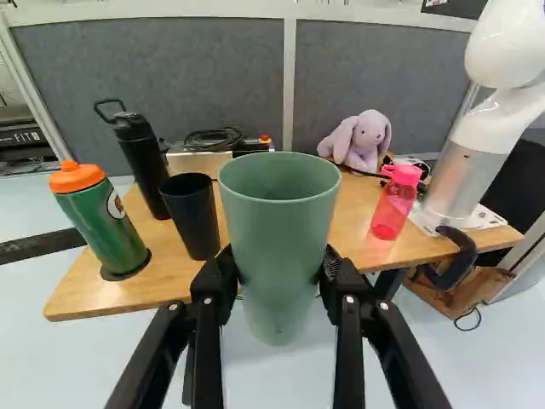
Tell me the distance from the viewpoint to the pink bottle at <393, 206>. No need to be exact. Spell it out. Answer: Forty-three centimetres
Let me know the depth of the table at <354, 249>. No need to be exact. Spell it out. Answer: Forty-six centimetres
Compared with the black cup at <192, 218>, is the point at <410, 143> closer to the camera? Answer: No
